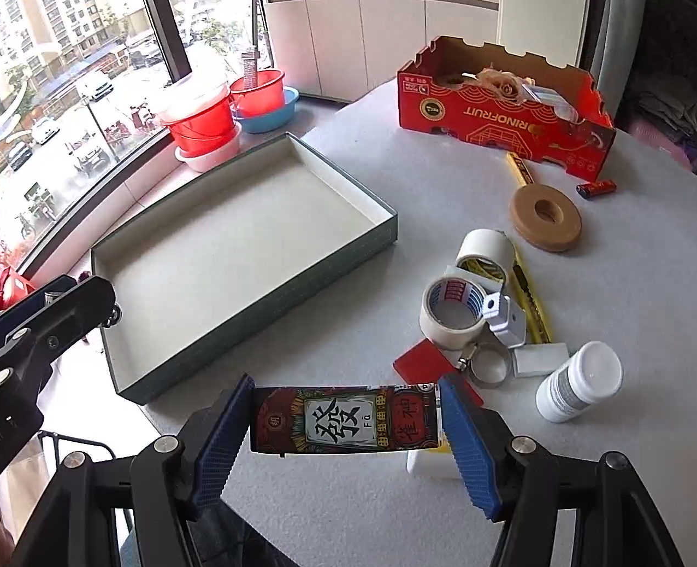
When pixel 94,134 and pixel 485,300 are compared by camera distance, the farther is pixel 94,134.
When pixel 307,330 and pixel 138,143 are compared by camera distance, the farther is pixel 138,143.
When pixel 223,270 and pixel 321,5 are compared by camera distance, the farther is pixel 321,5.
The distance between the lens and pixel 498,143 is 38.9 cm.
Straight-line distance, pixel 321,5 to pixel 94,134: 116.7 cm.
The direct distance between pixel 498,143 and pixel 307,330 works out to 34.4 cm.
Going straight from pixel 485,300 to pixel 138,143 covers 170.7 cm.
